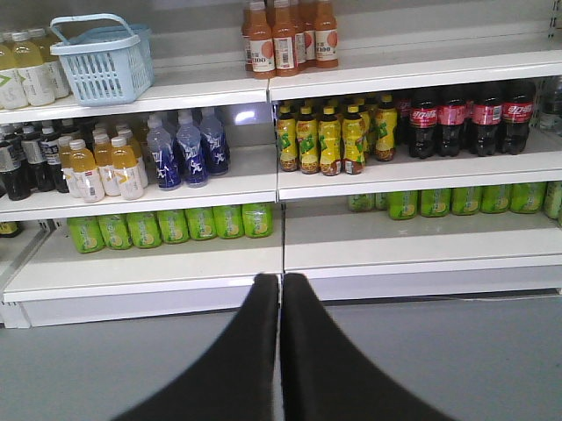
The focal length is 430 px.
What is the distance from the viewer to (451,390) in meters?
1.092

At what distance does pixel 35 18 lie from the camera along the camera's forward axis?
140.8 cm

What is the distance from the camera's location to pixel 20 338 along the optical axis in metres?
1.401

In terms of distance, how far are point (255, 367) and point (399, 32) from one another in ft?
4.861

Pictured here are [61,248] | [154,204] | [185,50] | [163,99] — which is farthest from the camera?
[61,248]

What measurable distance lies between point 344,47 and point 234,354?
145.4cm

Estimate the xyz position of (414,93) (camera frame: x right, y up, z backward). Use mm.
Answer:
(408, 313, -1317)

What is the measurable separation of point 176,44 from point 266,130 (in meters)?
0.412

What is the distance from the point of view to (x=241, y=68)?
4.551ft

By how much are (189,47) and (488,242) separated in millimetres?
1149

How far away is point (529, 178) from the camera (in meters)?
1.247

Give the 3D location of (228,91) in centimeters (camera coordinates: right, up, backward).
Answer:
(-13.2, 27.7, -114.4)

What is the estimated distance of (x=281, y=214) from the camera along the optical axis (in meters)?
1.640

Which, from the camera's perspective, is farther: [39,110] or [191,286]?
[191,286]

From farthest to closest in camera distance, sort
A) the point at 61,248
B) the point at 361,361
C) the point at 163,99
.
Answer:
the point at 61,248 > the point at 163,99 > the point at 361,361

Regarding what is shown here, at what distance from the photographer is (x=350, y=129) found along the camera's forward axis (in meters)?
1.244

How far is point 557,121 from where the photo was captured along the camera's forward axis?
4.735ft

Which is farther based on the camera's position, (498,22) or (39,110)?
(498,22)

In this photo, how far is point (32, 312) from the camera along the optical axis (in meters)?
1.428

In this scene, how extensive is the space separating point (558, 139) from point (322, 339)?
1608 millimetres

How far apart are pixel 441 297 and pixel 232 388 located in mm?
1456

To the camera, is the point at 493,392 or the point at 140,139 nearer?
the point at 493,392

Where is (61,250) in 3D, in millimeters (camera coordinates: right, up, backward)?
(-774, -192, -1561)
